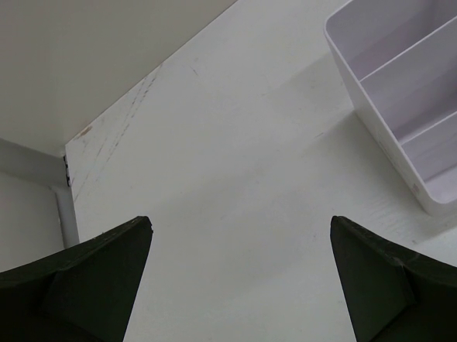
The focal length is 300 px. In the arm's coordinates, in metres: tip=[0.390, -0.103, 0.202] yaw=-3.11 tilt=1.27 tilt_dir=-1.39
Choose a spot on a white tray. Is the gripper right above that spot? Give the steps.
White tray: at (415, 59)
Where the gripper would land: (325, 261)
Error right in the image ~ 0.102 m
Error up in the image ~ 0.128 m
Image right, in the arm's axes = (cos(yaw), sin(yaw)) = (cos(-3.11), sin(-3.11)) = (-1.000, -0.032)
Image up, in the arm's axes = (-sin(yaw), cos(yaw)) = (0.032, -1.000)
Move = error right * image right + error up * image up = 0.102 * (-1.000, -0.032) + 0.128 * (0.032, -1.000) = (-0.098, -0.131) m
Goal = tip + move = (0.390, -0.103) + (-0.098, -0.131) = (0.292, -0.234) m
Length of the move = sqrt((-0.098)**2 + (-0.131)**2) = 0.164 m
Lined up (within 0.02 m)? 0.164 >= 0.02, so no
